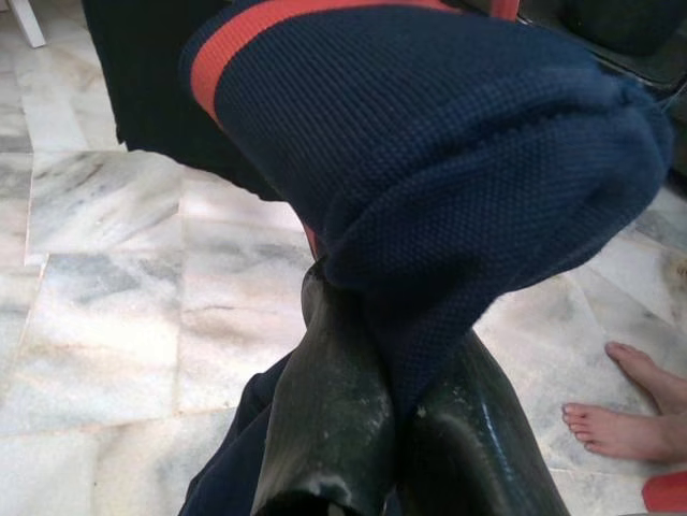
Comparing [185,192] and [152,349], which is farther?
[185,192]

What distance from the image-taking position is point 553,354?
0.930 meters

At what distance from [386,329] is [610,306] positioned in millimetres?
1154

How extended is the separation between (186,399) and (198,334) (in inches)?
4.89

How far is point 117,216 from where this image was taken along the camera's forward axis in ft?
3.124

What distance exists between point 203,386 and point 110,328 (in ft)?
0.703

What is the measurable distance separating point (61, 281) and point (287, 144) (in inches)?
37.54

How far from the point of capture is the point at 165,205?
3.243 feet

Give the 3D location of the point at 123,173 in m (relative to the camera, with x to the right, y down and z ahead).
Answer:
(-0.529, -0.213, 1.026)

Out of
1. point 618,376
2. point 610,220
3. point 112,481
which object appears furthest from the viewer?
point 618,376

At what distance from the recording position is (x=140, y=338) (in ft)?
2.631

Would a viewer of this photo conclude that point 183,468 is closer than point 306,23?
No

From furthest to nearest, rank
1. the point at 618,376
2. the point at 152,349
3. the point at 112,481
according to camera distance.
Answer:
the point at 618,376, the point at 152,349, the point at 112,481

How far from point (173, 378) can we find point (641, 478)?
897mm

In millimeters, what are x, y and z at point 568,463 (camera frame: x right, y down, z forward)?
(419, 377, 811)

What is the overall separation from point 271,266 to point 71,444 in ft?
1.545

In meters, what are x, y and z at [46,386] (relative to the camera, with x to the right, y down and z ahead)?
(-0.506, 0.208, 0.727)

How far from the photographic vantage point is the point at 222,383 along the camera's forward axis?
77.8 centimetres

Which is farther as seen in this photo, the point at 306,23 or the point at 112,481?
the point at 112,481

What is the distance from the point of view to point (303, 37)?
6.8cm

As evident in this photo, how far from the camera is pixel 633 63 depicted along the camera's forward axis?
36.39 inches

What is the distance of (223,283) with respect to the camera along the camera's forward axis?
2.948ft

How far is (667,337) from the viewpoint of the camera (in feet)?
3.319
